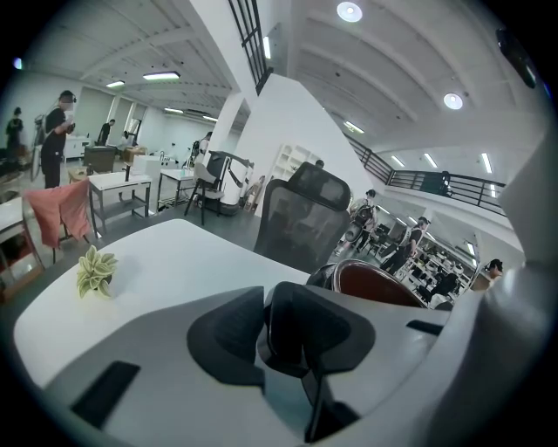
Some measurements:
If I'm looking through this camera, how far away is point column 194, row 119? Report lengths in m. 4.260
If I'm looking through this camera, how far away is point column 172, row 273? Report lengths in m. 0.247
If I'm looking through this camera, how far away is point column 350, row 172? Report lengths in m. 3.310
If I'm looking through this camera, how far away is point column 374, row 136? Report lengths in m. 4.976
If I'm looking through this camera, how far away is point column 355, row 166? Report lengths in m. 3.266
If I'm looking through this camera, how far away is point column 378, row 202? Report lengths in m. 4.939
